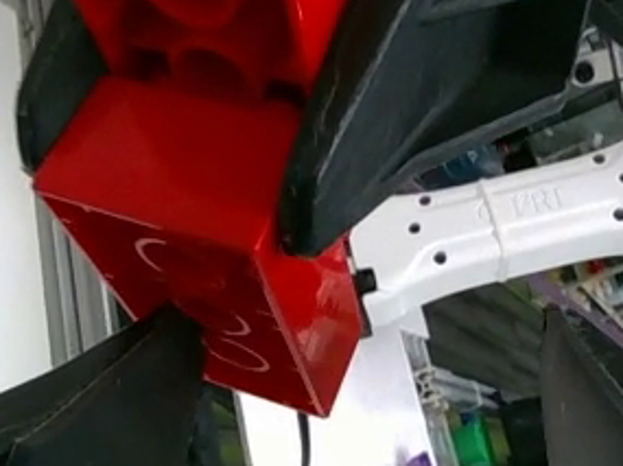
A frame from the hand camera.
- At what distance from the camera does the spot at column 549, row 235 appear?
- 45.3 centimetres.
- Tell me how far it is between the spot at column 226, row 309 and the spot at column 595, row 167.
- 37.8 centimetres.
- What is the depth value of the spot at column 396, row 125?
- 12.0 centimetres.
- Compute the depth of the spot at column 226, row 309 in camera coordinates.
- 12.5 centimetres.
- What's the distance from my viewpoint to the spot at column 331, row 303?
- 13.8 centimetres.
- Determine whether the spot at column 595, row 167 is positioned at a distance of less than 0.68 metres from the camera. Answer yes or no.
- Yes.
